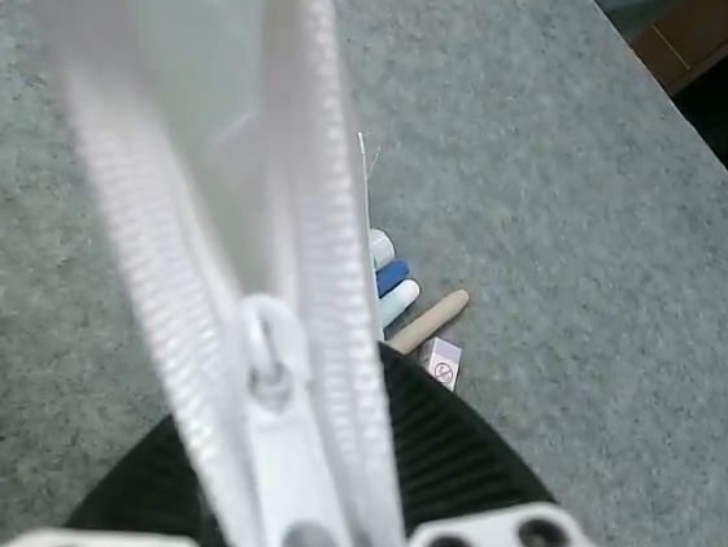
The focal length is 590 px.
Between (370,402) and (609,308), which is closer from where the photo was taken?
(370,402)

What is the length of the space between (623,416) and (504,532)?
0.284m

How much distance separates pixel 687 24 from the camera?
99.1cm

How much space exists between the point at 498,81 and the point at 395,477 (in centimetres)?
34.7

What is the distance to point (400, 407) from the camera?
10.7 centimetres

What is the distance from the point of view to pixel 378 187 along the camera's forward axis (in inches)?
12.69

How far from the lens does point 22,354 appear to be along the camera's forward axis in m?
0.230

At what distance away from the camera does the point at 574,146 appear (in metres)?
0.393

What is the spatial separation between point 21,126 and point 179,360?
0.742 ft

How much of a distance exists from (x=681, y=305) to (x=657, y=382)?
0.060 meters

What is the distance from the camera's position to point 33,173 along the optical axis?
0.840 feet

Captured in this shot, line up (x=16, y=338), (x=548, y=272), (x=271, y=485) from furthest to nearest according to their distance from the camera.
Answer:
(x=548, y=272) > (x=16, y=338) > (x=271, y=485)

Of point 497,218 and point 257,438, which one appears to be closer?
point 257,438

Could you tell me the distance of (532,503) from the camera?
0.084 meters

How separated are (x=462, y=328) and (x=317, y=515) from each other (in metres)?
0.231

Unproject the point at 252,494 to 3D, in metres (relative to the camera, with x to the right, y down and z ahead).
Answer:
(-0.016, 0.032, 0.087)

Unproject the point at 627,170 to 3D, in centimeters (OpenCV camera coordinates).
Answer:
(17.8, -6.9, 40.3)

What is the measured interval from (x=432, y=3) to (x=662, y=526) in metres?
0.339

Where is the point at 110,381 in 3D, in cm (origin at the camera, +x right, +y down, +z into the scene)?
(-10.3, 4.4, 23.8)

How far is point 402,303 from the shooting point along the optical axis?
0.288 meters

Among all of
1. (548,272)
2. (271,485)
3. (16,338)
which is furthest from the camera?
(548,272)

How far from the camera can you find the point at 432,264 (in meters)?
0.318
